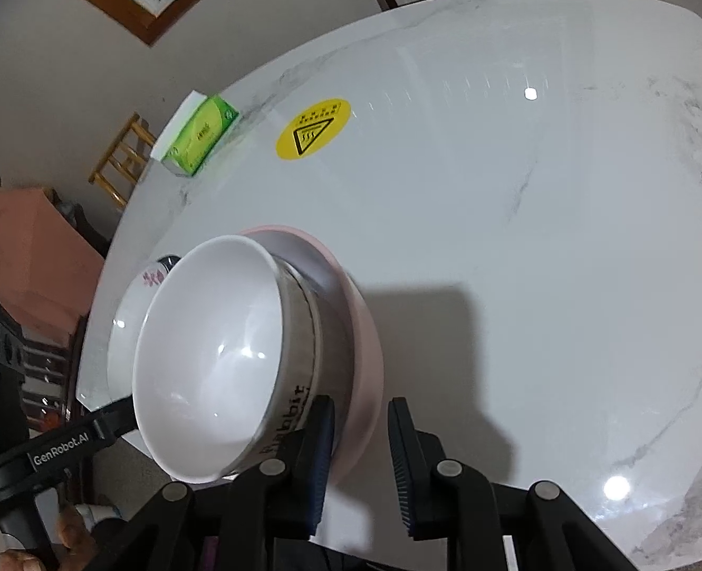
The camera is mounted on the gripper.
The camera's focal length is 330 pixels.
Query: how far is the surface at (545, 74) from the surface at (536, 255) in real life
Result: Measured point to point, the surface at (536, 255) and the surface at (545, 74) are 20.0 centimeters apart.
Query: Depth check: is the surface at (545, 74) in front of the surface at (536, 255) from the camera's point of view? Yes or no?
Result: No
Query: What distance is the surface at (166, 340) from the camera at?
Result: The surface at (166, 340) lies at roughly 15.8 centimeters from the camera.
